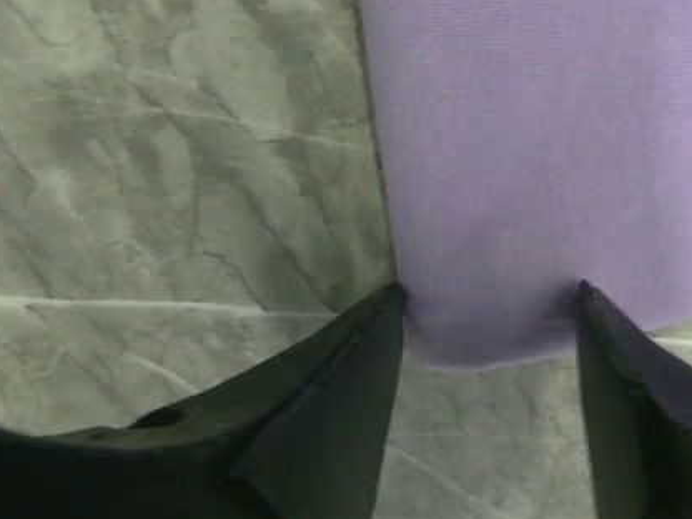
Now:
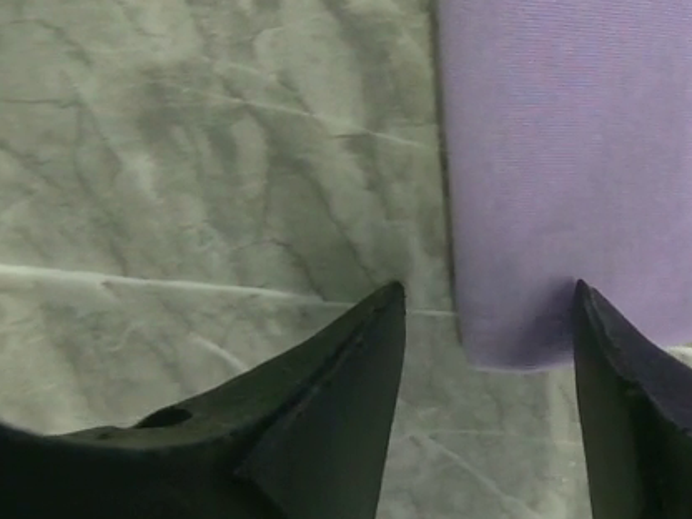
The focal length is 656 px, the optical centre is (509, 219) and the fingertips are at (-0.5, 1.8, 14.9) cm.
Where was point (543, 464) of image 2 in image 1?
[505, 462]
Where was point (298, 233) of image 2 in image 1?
[232, 243]
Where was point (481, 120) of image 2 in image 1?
[412, 119]
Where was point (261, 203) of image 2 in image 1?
[191, 215]
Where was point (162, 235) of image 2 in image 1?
[86, 253]
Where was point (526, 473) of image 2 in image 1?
[488, 472]
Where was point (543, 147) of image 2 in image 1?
[478, 143]
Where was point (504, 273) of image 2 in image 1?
[449, 272]
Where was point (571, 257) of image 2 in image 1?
[518, 252]
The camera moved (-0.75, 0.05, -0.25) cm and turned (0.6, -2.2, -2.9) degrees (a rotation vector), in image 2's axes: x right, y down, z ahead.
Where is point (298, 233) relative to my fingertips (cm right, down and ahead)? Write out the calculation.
Match in image 1: (232, 243)
Lens distortion: small
Corrected for the turn = (232, 243) rotated by (-0.6, 2.2, 2.9) degrees = (260, 236)
Shift in x = 260 - 298 = -38 px
Pixels from centre = 260 - 509 = -249 px
Depth = (focal length · move right - pixels from centre · move ahead) / shift = (656 · (-0.75) - (-249) · (-0.25)) / (-38) = (-492 - 62.25) / (-38) = -554.25 / (-38) = 14.6 cm
Right of the camera = (x - centre x) · depth / focal length = (298 - 509) · 14.6 / 656 = -4.7 cm
Down from the camera = (y - centre y) · depth / focal length = (233 - 219) · 14.6 / 656 = 0.3 cm
From the fingertips = (right, down, depth) - fingertips = (-4.7, 0.3, 14.6) - (-0.5, 1.8, 14.9) = (-4.2, -1.5, -0.3) cm
Between the fingers? maybe
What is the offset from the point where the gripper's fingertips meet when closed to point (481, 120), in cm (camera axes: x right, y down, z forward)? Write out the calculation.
Match in image 1: (412, 119)
Lens distortion: small
Corrected for the turn = (412, 119) rotated by (-0.6, 2.2, 2.9) degrees = (443, 122)
Shift in x = 443 - 481 = -38 px
Pixels from centre = 443 - 509 = -66 px
Depth = (focal length · move right - pixels from centre · move ahead) / shift = (656 · (-0.75) - (-66) · (-0.25)) / (-38) = (-492 - 16.5) / (-38) = -508.5 / (-38) = 13.4 cm
Right of the camera = (x - centre x) · depth / focal length = (481 - 509) · 13.4 / 656 = -0.6 cm
Down from the camera = (y - centre y) · depth / focal length = (120 - 219) · 13.4 / 656 = -2.0 cm
From the fingertips = (right, down, depth) - fingertips = (-0.6, -2.0, 13.4) - (-0.5, 1.8, 14.9) = (-0.1, -3.8, -1.5) cm
Between the fingers? no
